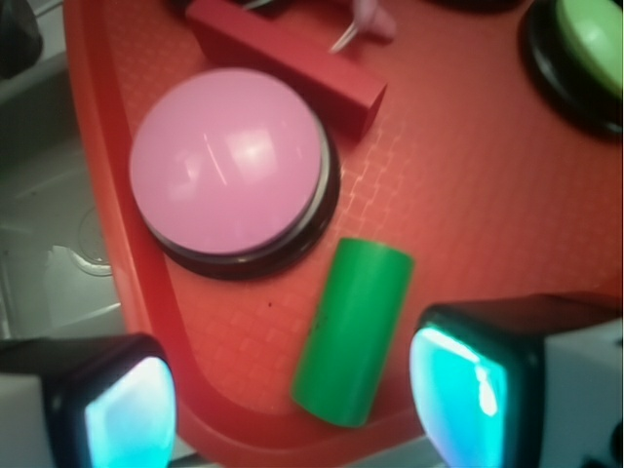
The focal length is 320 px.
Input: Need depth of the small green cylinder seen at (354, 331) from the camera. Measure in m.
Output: 0.109 m
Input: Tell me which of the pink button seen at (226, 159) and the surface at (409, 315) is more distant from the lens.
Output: The surface at (409, 315)
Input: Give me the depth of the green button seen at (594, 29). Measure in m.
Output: 0.116 m
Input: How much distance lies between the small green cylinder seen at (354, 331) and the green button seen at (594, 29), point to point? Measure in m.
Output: 0.162 m
